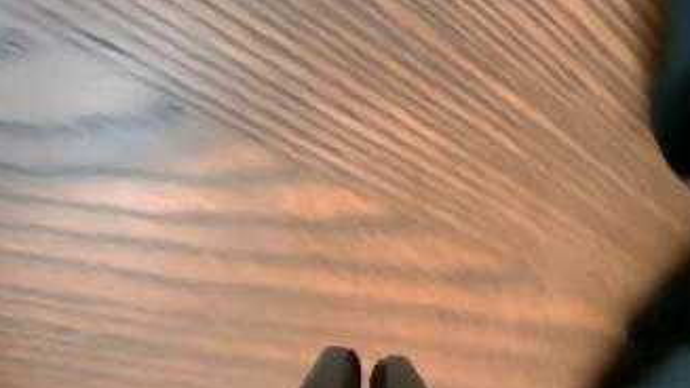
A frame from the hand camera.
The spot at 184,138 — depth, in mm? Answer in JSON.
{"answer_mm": 139}
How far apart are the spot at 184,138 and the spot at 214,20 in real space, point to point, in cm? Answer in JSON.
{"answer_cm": 2.8}
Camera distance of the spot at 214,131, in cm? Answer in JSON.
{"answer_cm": 13.9}
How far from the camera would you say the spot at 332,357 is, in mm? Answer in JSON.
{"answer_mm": 90}
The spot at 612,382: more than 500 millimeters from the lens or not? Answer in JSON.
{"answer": false}
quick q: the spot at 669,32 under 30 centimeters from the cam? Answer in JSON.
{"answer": true}
